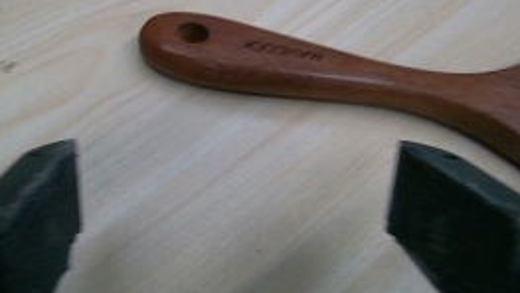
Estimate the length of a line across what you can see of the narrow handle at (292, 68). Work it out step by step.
True size: about 10.4 cm
Opposite edges: (141, 38), (463, 102)
Apparent size = sqrt((463 - 141)^2 + (102 - 38)^2) = 328 px
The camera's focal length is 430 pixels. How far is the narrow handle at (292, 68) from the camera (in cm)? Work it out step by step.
Distance = focal length * true size / apparent size = 430 * 10.4 / 328 = 13.6 cm
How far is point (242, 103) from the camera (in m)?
0.139
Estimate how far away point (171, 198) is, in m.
0.123
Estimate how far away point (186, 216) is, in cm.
12.1
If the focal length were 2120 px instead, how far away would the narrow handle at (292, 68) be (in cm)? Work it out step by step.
Distance = focal length * true size / apparent size = 2120 * 10.4 / 328 = 67.2 cm
